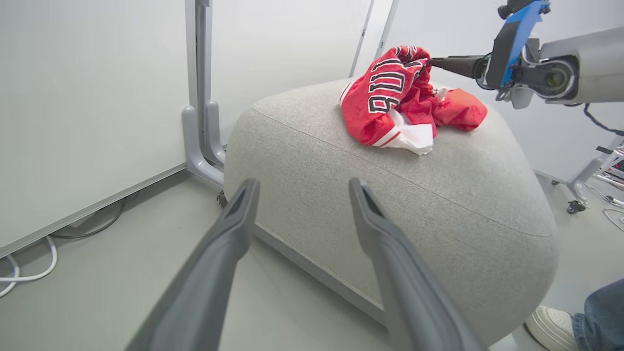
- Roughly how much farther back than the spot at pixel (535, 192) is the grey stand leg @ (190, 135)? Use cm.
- Relative to the camera, the grey stand leg @ (190, 135) is deeper than the spot at pixel (535, 192) by 31.1 cm.
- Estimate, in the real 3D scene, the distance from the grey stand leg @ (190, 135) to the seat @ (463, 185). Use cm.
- The grey stand leg @ (190, 135) and the seat @ (463, 185) are 62.9 cm apart.
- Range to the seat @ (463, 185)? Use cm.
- From the viewpoint of this photo, the seat @ (463, 185) is 30.9 cm away.
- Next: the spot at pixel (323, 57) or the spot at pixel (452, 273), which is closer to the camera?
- Of the spot at pixel (452, 273) and the spot at pixel (323, 57), the one nearer the lens is the spot at pixel (452, 273).
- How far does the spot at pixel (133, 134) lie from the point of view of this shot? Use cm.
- The z-distance from the camera to the spot at pixel (133, 134) is 50.7 cm.
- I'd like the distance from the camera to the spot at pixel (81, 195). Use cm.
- The distance from the camera to the spot at pixel (81, 195) is 46.0 cm.
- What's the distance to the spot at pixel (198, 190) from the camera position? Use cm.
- In camera coordinates, the spot at pixel (198, 190) has a depth of 70.3 cm.
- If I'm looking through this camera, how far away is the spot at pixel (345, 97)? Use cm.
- From where the picture was taken, the spot at pixel (345, 97) is about 39.0 cm away.
